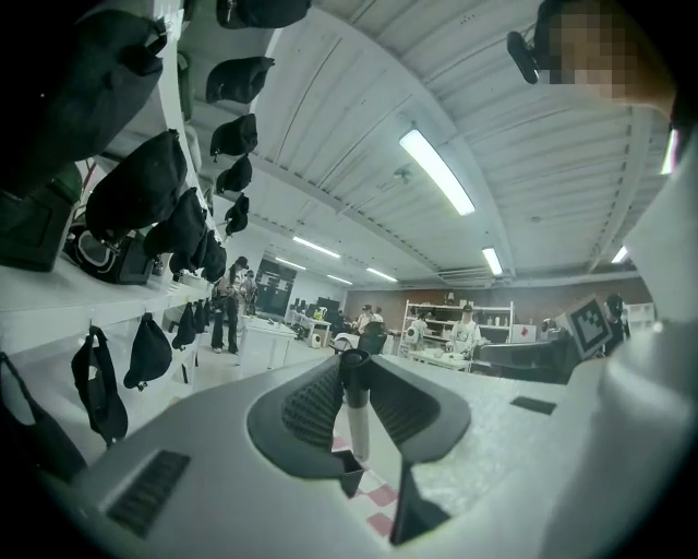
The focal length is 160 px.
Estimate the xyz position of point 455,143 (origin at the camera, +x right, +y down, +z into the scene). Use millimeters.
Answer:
(895, -1139, 1039)

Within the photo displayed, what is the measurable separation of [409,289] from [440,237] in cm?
268.2

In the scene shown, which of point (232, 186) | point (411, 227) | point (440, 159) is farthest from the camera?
point (411, 227)

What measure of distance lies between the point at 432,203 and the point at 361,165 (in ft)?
3.736

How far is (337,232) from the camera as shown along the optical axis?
3.650m

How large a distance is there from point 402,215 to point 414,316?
10.944 ft

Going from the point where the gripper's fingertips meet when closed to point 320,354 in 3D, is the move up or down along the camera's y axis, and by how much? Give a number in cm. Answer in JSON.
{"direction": "down", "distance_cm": 189.0}

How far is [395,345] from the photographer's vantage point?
16.266ft

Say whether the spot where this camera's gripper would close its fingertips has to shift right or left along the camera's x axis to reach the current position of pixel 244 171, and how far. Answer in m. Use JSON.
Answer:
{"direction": "left", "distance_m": 0.556}

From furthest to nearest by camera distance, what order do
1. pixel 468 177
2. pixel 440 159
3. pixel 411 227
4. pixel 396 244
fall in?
pixel 396 244
pixel 411 227
pixel 468 177
pixel 440 159

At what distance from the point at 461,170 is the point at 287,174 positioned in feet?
7.291

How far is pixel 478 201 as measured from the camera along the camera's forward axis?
175.6 cm

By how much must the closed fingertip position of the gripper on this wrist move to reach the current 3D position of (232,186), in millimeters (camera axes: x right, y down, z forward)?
(-608, -514, 562)

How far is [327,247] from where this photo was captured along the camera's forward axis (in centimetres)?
464.9

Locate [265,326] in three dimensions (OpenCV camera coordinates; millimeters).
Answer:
(-1039, 618, 1833)

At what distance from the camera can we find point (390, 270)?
16.242ft

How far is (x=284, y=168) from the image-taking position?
80.64 inches

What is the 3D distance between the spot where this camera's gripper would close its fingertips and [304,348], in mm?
4419

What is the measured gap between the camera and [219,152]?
1.379 ft

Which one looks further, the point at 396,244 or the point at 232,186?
the point at 396,244

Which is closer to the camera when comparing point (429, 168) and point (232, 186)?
point (232, 186)

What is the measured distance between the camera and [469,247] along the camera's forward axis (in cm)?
289.0

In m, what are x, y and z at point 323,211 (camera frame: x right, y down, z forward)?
(-0.514, -1.224, 2.949)

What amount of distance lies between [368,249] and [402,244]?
104.8cm

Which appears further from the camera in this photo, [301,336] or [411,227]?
[301,336]

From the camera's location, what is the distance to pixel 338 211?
8.324ft

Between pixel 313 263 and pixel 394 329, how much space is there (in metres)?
3.265
